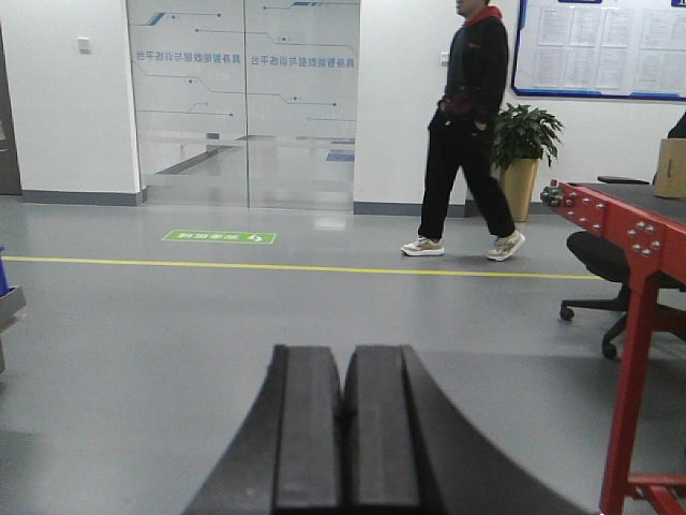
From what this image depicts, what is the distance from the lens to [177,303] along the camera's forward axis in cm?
253.8

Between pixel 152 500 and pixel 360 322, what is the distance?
4.006 feet

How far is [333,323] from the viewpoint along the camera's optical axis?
2364 mm

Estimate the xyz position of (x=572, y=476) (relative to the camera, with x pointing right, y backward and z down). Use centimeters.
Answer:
(62.9, -145.9, 64.6)

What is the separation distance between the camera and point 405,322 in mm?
2399

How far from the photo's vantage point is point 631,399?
121.5 cm

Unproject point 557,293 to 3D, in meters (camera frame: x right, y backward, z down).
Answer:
(1.136, -2.809, 0.276)

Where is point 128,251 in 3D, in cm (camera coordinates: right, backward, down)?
(-134.0, -330.7, 6.5)

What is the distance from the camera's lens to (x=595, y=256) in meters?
2.166

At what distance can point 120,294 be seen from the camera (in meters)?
2.636

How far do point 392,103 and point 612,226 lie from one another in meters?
3.138

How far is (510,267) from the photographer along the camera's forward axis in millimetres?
3210

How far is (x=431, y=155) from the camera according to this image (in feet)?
10.735

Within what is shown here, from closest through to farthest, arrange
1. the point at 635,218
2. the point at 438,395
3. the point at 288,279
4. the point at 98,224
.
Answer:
the point at 438,395
the point at 635,218
the point at 288,279
the point at 98,224

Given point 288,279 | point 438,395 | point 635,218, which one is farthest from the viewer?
point 288,279

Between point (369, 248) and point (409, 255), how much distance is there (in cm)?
29.8

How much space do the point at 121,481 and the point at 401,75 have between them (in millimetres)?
3551

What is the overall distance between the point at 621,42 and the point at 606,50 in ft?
0.428

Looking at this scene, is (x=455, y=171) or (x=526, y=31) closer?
(x=455, y=171)

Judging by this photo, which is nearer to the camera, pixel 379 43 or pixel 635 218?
pixel 635 218

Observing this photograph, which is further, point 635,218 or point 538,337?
point 538,337

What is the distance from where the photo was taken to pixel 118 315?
2.387m

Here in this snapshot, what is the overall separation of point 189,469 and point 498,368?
3.859ft
